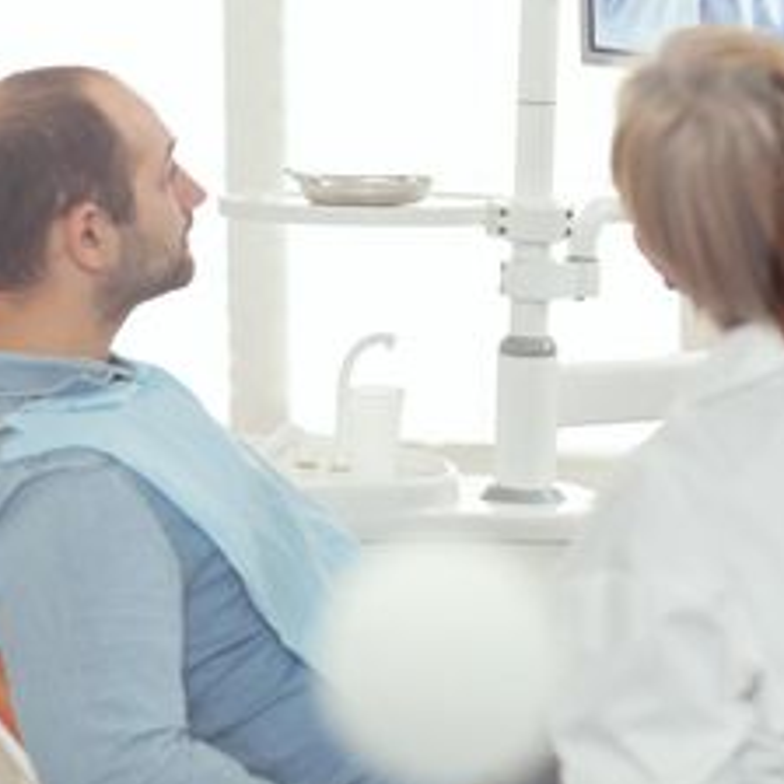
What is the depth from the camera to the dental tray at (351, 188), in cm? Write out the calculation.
Edges: (292, 181), (433, 185)
True span parallel to the image plane ≈ 15.6 cm
Span in the image = √((433 − 292)² + (185 − 181)²) = 141 px
Focal length ≈ 2480 px
Depth = focal length × true span / span in the image = 2480 × 15.6 / 141 = 274.4 cm
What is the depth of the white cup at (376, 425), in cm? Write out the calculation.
Edges: (373, 384), (370, 478)
True span parallel to the image plane ≈ 10.9 cm
Span in the image = √((373 − 370)² + (478 − 384)²) = 94 px
Depth = focal length × true span / span in the image = 2480 × 10.9 / 94 = 287.6 cm
